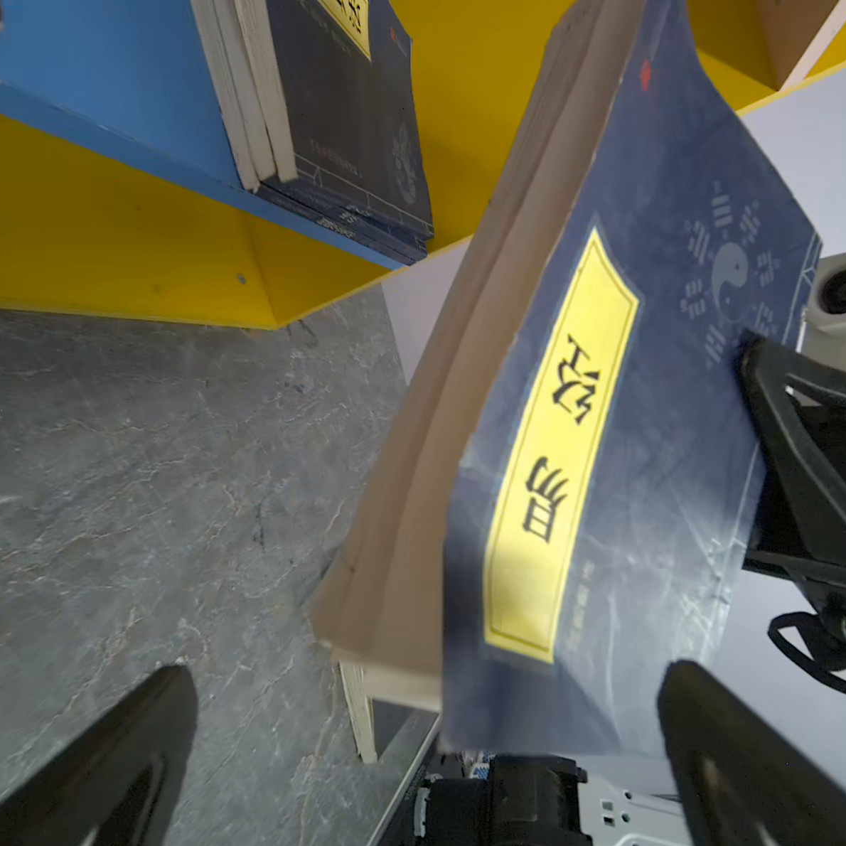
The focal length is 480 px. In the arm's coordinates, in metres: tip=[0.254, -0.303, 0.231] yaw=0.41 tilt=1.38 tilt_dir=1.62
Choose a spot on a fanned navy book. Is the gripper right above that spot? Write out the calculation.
Fanned navy book: pixel (611, 472)
Spot straight below the gripper: (414, 696)
Error right in the picture ≈ 0.020 m
Error up in the picture ≈ 0.047 m
Picture right, in the arm's axes = (cos(yaw), sin(yaw)) = (cos(0.41), sin(0.41)) = (0.917, 0.399)
Picture up, in the arm's axes = (-sin(yaw), cos(yaw)) = (-0.399, 0.917)
Move = error right · picture right + error up · picture up = 0.020 · (0.917, 0.399) + 0.047 · (-0.399, 0.917) = (0.000, 0.051) m
New position = tip + move = (0.254, -0.303) + (0.000, 0.051) = (0.254, -0.252) m
Length of the move = √(0.000² + 0.051²) = 0.051 m
Lined up (within 0.02 m)? 0.051 ≥ 0.02, so no
